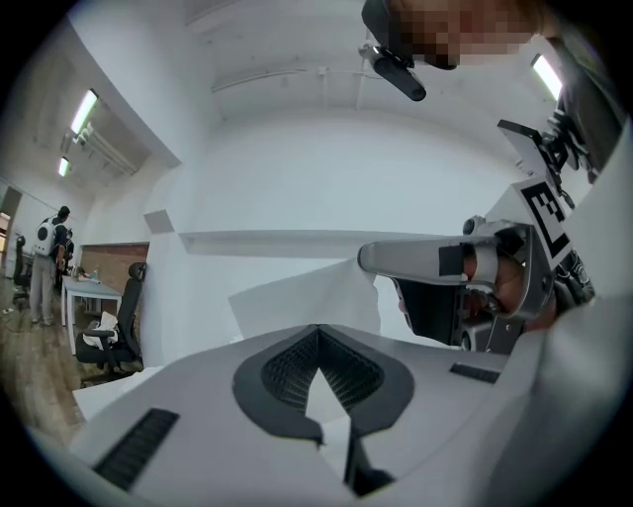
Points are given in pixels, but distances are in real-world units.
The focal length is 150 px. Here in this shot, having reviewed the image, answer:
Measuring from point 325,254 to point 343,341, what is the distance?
1007 mm

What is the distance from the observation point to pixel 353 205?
1001 millimetres

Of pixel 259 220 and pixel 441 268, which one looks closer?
pixel 441 268

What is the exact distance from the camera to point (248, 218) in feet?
3.31

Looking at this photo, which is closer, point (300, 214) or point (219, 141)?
point (300, 214)

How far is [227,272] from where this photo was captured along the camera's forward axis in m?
1.08

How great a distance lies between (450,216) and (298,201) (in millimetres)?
1227

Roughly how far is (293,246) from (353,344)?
3.473 feet

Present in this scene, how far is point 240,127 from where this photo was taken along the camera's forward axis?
1.32m

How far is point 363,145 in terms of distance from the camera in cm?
115.6

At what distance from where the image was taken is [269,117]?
1.34 meters

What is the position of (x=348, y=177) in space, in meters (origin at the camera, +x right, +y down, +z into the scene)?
(0.242, -0.573, 1.062)

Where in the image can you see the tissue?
(301, 296)

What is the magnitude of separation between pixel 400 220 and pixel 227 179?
143.2 cm

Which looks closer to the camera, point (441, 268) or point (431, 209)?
point (441, 268)

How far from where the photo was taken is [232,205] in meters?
1.04

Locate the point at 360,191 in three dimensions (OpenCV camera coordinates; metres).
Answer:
(0.319, -0.447, 1.029)

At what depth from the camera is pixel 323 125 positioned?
1246 mm
